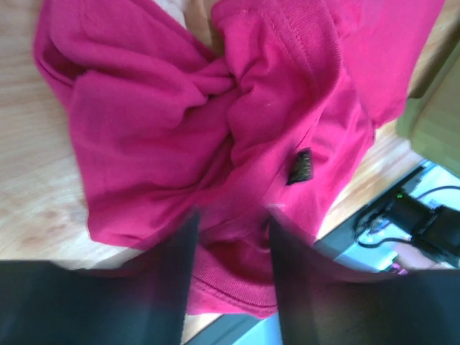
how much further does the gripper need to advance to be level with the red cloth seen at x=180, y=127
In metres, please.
0.033 metres.
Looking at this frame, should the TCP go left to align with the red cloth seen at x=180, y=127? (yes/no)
Yes.
